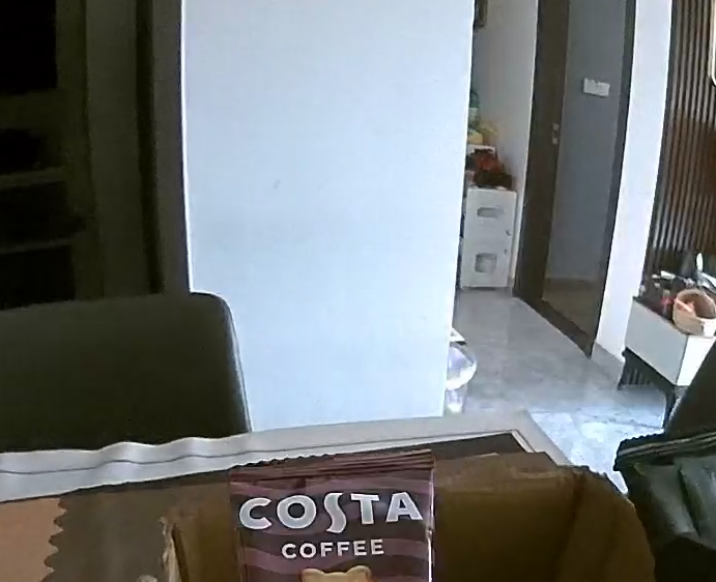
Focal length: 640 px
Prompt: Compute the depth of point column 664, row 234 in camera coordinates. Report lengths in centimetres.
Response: 239.5

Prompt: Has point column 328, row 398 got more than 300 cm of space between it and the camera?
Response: No

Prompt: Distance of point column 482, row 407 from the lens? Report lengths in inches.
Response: 90.3

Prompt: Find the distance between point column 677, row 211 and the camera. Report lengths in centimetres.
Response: 237.1

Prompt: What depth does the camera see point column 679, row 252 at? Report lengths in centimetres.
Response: 242.2

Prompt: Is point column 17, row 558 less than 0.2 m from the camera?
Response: No

